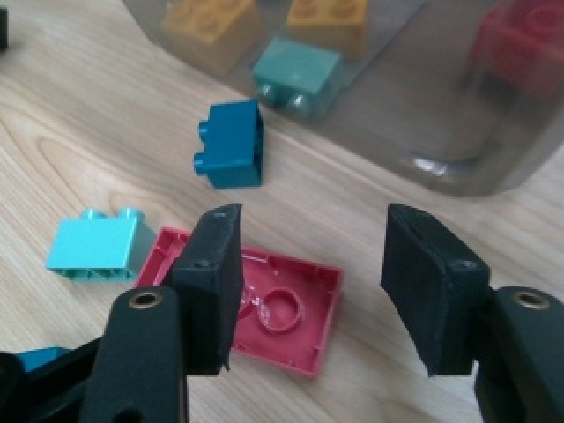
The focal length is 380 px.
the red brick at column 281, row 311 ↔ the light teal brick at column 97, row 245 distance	68 mm
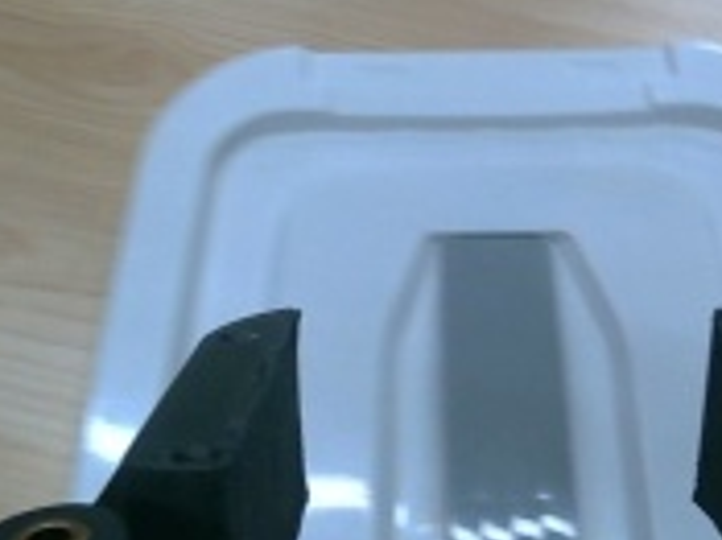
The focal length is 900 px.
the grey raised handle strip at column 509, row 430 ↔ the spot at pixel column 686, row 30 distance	130 mm
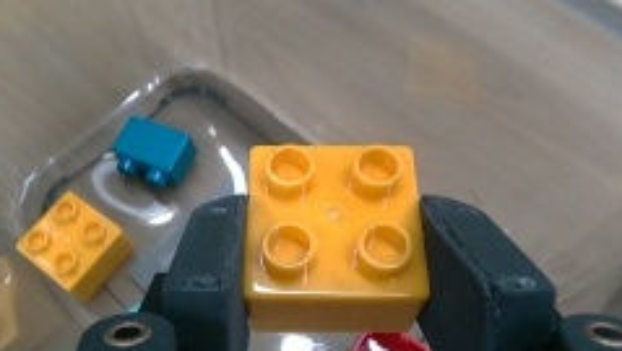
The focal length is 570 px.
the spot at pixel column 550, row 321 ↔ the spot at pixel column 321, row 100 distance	204 mm
